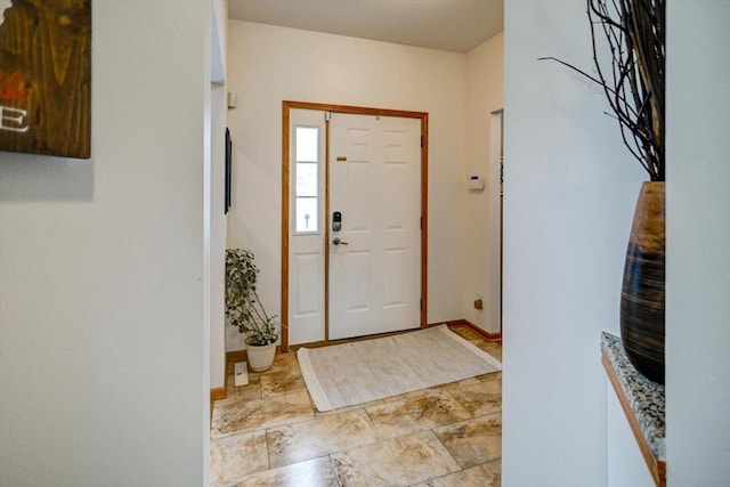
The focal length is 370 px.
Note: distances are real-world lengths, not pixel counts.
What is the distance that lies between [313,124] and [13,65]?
8.52 ft

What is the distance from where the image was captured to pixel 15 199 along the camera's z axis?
886 millimetres

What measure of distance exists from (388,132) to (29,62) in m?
2.96

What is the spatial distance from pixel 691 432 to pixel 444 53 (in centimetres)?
390

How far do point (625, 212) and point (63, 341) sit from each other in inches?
56.6

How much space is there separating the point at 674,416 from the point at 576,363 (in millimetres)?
648

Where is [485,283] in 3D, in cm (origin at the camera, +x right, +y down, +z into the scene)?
(116, 39, 357)

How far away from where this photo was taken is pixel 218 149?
2.34 meters

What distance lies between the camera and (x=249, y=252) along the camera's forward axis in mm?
3064

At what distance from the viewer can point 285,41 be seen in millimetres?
3148

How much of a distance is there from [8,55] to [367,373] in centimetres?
255

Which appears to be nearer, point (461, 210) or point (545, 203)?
point (545, 203)

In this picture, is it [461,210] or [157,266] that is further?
[461,210]

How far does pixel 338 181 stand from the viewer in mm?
3375

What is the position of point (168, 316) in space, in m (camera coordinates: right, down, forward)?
(-0.54, 0.20, 1.02)

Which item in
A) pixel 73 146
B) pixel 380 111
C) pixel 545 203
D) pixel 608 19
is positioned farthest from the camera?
pixel 380 111

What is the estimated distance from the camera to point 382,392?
2.49 meters

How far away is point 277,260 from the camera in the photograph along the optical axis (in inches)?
126

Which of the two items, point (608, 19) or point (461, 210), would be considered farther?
point (461, 210)

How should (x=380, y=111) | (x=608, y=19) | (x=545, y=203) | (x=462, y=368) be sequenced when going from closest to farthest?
1. (x=608, y=19)
2. (x=545, y=203)
3. (x=462, y=368)
4. (x=380, y=111)

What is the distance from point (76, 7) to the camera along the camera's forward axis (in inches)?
33.8

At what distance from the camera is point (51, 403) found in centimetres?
93

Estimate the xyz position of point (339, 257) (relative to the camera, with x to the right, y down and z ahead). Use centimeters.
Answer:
(-24, 13, 343)
